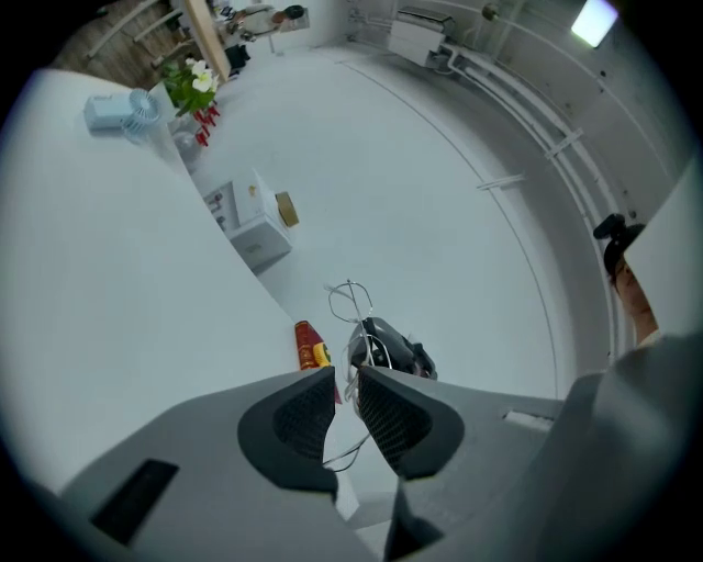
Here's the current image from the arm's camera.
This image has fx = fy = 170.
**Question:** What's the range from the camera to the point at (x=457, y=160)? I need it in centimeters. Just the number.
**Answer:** 88.9

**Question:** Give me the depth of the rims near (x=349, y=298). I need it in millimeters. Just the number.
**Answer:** 772

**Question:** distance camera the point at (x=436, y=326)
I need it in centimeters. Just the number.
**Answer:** 74.8

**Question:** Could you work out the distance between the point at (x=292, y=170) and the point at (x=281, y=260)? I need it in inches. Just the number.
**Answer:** 22.6

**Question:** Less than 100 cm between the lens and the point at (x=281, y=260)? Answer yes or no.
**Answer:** Yes

